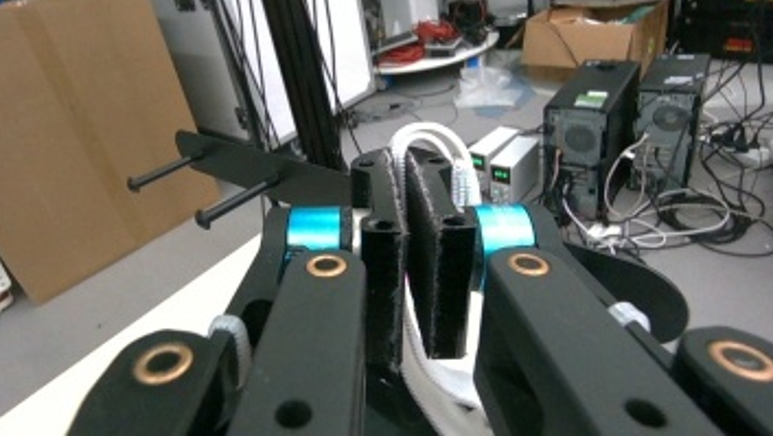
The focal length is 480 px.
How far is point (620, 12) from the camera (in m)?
2.225
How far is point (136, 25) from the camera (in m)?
1.588
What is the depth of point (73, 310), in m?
1.540
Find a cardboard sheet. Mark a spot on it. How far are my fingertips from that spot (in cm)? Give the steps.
Where the fingertips would meet: at (385, 208), depth ≈ 11.2 cm
Cardboard sheet: at (38, 117), depth ≈ 146.1 cm
Ahead = object depth - fingertip depth = 146.1 - 11.2 = 134.9 cm
Right of the fingertips ≈ -96.4 cm
Down from the fingertips ≈ -18.2 cm
Distance = √(ahead² + right² + down²) = √(134.9² + (-96.4)² + (-18.2)²) = 166.8 cm
